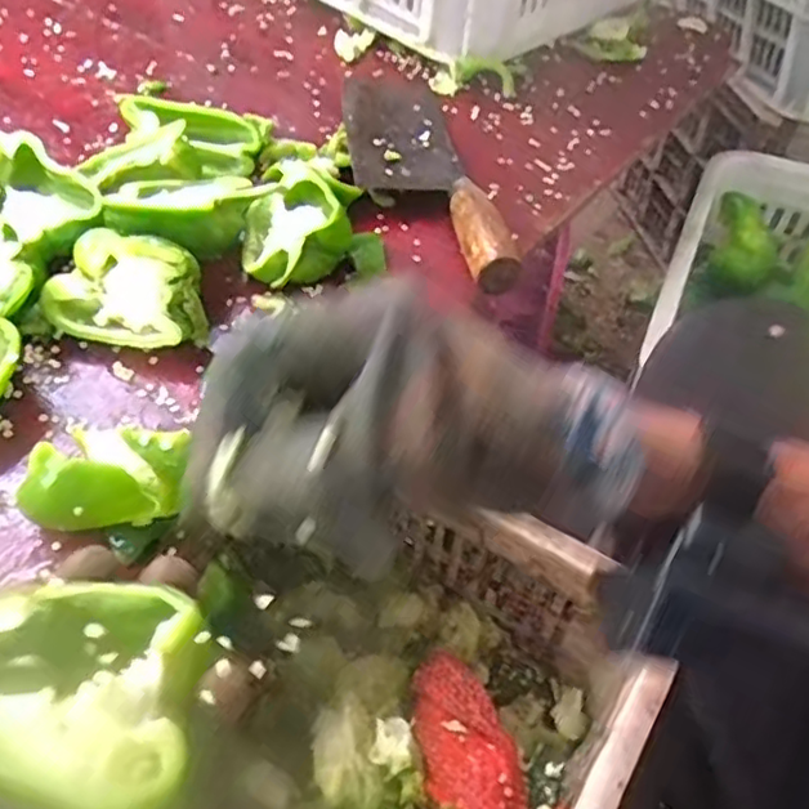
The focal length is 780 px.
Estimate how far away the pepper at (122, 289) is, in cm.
44.8
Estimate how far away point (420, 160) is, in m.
0.54
